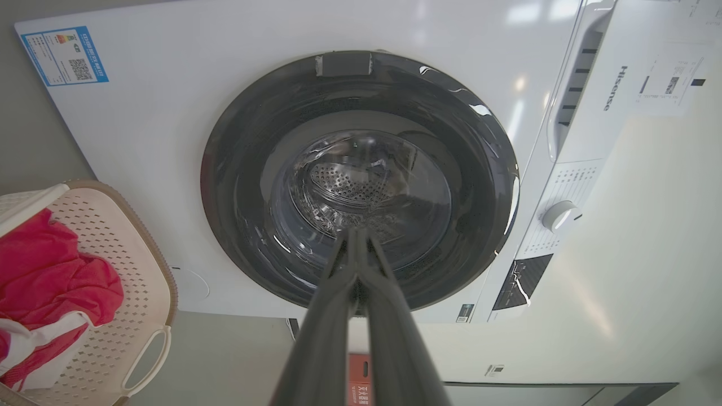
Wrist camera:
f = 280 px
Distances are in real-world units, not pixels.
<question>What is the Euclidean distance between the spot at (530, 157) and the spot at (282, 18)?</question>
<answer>Around 37.6 centimeters.</answer>
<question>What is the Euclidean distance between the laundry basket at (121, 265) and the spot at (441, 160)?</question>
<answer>Around 53.9 centimeters.</answer>
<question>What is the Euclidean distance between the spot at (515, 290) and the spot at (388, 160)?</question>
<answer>Around 38.9 centimeters.</answer>
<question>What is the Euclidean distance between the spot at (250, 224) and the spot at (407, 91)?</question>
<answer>Around 32.2 centimeters.</answer>
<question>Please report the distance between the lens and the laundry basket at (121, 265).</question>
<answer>Maybe 44.2 centimeters.</answer>
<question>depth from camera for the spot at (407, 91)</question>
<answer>About 32.5 centimeters from the camera.</answer>
